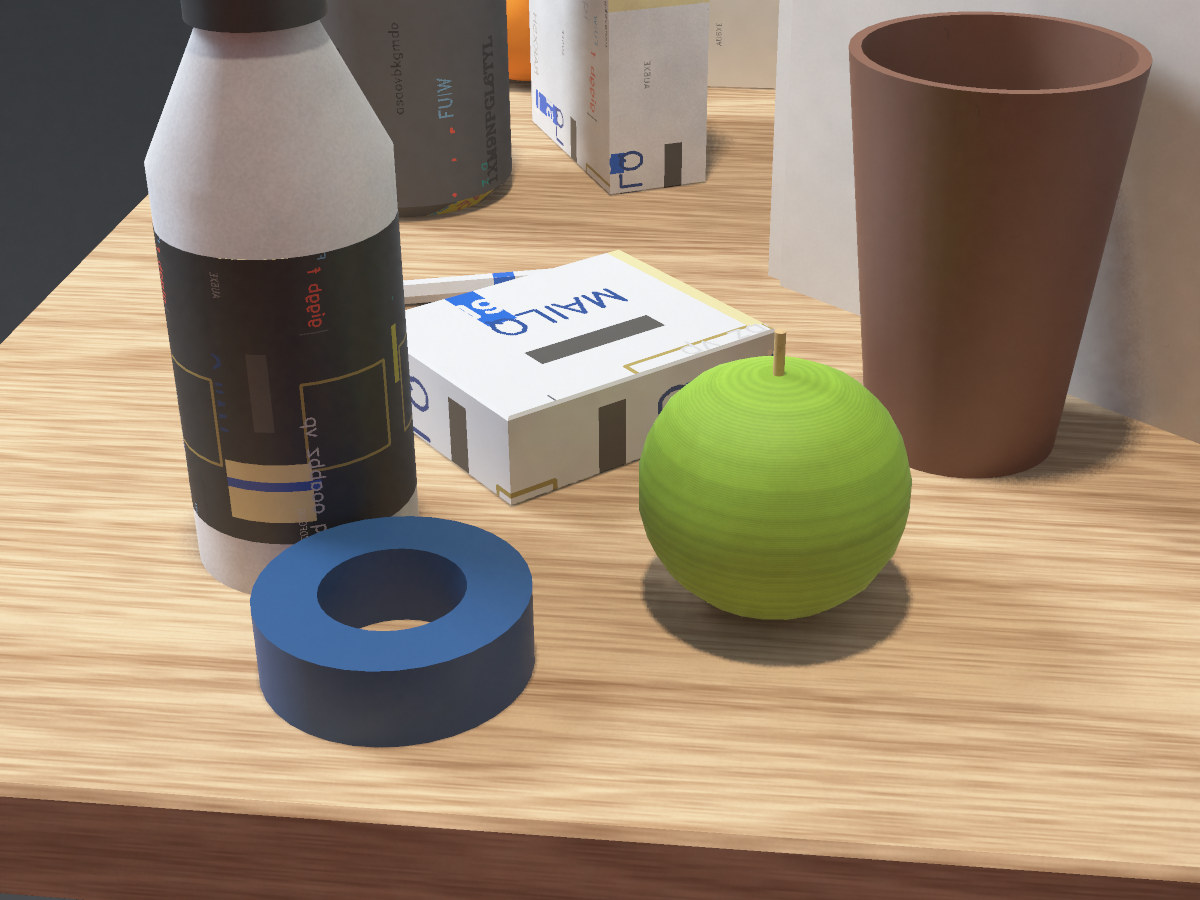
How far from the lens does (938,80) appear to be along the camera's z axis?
17.80 inches

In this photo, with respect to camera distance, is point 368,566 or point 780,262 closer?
point 368,566

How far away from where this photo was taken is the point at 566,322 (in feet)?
1.550

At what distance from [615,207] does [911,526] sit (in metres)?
0.233

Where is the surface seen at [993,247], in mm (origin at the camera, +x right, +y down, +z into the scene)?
(93, -48, 408)

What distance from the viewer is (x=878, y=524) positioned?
366 mm

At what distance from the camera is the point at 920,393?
0.437m

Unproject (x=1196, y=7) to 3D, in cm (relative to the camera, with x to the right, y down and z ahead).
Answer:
(14.5, -10.8, 42.1)

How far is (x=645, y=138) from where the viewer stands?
62.6 cm

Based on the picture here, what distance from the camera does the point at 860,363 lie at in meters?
0.507

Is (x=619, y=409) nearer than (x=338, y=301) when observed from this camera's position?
No

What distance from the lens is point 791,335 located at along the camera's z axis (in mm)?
524

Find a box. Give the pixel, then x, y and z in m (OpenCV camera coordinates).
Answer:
(563,368), at (-0.009, -0.021, 0.447)

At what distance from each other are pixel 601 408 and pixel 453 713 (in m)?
0.114

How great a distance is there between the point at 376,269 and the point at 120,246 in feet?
0.817

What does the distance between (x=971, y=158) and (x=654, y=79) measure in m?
0.238

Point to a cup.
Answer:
[984,221]

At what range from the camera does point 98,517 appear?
433 mm

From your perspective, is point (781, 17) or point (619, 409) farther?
point (781, 17)
